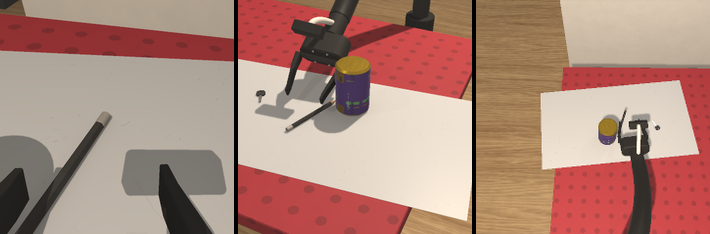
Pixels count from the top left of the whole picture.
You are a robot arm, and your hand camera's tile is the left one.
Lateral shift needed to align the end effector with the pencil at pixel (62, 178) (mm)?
left 25

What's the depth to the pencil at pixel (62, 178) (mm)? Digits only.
147

